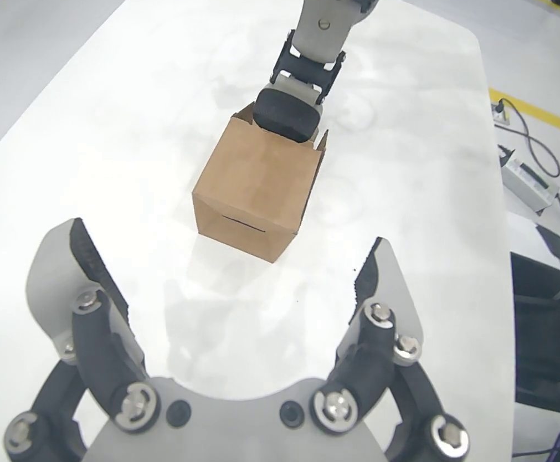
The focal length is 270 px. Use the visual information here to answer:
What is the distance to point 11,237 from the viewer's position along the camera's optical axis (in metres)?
0.205

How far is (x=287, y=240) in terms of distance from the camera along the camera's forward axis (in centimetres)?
21.0

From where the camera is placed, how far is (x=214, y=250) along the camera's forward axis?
253 mm

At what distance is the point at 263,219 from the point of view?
7.65 inches

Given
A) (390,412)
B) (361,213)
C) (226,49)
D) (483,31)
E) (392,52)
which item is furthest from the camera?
(483,31)

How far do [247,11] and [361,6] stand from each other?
1.079 ft

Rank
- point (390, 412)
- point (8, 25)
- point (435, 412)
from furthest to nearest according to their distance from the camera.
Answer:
point (8, 25) → point (390, 412) → point (435, 412)

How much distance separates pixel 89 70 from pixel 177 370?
36.8 centimetres

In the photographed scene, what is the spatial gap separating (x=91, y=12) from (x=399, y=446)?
191.4 centimetres

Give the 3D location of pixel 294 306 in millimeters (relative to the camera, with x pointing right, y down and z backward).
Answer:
(13, 70, -253)

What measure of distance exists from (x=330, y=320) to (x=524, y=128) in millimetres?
1764

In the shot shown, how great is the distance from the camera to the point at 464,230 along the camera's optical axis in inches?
13.33

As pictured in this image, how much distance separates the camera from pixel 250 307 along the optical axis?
0.242 metres

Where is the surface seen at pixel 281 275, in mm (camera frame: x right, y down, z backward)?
(1, 43, -261)

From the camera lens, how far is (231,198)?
0.630 feet

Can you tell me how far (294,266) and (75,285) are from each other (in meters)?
0.210

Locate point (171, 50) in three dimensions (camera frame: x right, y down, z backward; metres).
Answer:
(-0.147, -0.250, -0.337)

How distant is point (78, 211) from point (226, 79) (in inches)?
9.72

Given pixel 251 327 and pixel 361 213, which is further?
pixel 361 213

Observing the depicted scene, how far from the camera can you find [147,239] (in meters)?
0.240

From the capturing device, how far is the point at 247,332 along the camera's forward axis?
23.3 cm

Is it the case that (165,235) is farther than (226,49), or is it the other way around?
(226,49)

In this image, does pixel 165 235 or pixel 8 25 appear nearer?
pixel 165 235
